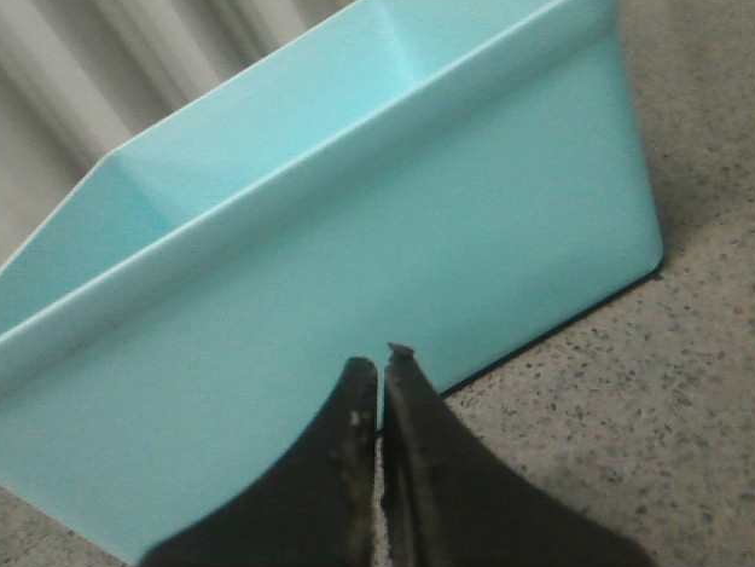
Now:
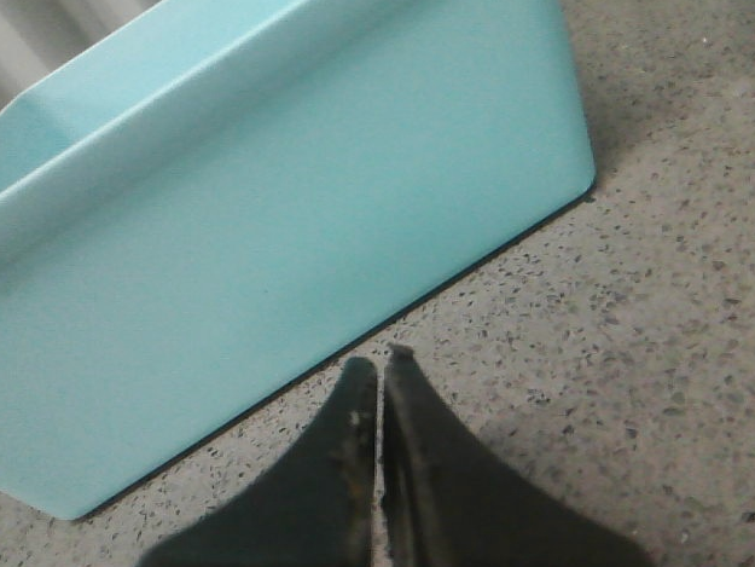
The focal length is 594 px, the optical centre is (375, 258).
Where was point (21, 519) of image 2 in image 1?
[92, 563]
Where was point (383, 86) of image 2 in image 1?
[464, 171]
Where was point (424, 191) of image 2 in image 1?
[497, 266]
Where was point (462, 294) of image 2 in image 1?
[529, 365]
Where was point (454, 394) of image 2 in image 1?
[524, 467]
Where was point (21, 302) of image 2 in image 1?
[127, 358]
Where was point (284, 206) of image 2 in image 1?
[366, 276]
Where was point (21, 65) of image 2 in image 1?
[107, 126]
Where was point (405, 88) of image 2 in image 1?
[484, 173]
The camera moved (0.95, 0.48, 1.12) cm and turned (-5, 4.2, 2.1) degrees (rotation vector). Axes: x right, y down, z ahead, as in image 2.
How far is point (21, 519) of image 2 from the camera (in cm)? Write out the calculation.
Same point in image 1: (92, 563)
Lens distortion: small
With the camera's turn undone = (92, 563) rotated by (5, -4.2, -2.1) degrees = (60, 521)
Parallax in x = 60 - 21 = 39 px
Pixels from centre = 60 - 375 = -315 px
Depth = (focal length · move right - pixels from centre · move ahead) / parallax = (594 · 0.95 - (-315) · 1.12) / 39 = (564.3 - (-352.8)) / 39 = 917.1 / 39 = 23.5 cm
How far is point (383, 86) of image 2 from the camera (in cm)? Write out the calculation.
Same point in image 1: (464, 171)
Lens distortion: small
With the camera's turn undone = (464, 171) rotated by (5, -4.2, -2.1) degrees = (417, 116)
Parallax in x = 417 - 383 = 34 px
Pixels from centre = 417 - 375 = 42 px
Depth = (focal length · move right - pixels from centre · move ahead) / parallax = (594 · 0.95 - 42 · 1.12) / 34 = (564.3 - 47.04) / 34 = 517.26 / 34 = 15.2 cm
